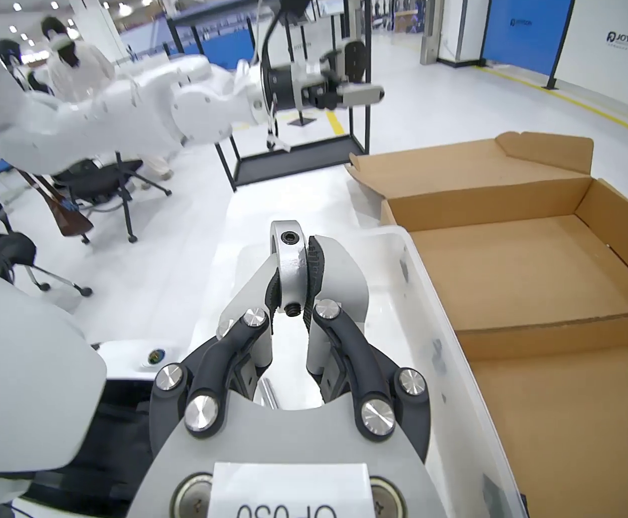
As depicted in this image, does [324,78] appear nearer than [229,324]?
No

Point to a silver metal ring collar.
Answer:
(290,253)

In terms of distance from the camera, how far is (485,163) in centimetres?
43.4

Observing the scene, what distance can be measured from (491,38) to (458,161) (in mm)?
4498

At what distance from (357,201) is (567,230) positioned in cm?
33.8

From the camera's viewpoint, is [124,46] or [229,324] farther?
[124,46]

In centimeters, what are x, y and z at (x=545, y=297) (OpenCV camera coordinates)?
(29.0, 5.0, 28.9)

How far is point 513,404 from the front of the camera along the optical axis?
0.741 ft

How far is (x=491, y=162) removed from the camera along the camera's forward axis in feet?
1.434

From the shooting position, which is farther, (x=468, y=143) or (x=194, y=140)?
(x=468, y=143)

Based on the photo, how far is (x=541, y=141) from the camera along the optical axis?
416 millimetres

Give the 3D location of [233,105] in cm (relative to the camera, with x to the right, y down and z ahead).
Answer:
(-11.0, -20.7, 31.7)

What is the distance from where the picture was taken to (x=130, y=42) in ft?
11.680

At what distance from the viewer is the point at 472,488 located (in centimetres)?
19.0

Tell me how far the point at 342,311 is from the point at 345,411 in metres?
0.034

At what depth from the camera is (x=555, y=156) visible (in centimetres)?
38.2

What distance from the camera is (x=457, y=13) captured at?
9.941 feet

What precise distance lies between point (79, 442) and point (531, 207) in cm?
72.0
